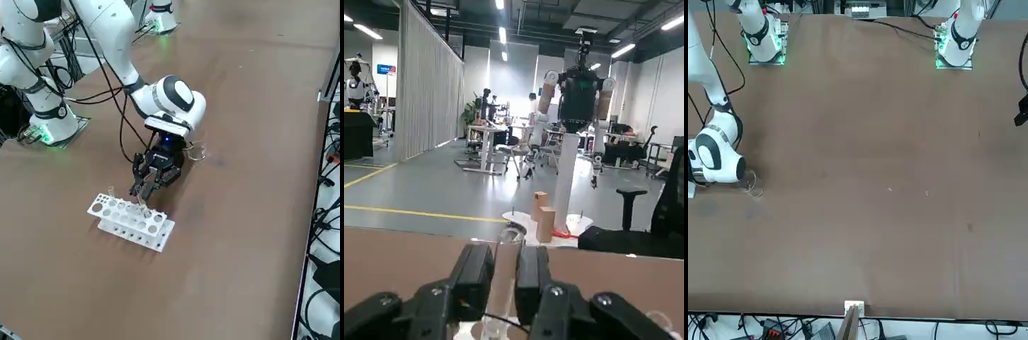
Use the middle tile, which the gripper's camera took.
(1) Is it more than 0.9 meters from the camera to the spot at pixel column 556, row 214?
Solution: yes
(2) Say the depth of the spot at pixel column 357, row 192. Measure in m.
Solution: 3.01 meters
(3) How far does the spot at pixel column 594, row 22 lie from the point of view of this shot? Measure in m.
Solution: 6.38 meters
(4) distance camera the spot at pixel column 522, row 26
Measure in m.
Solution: 6.75 meters
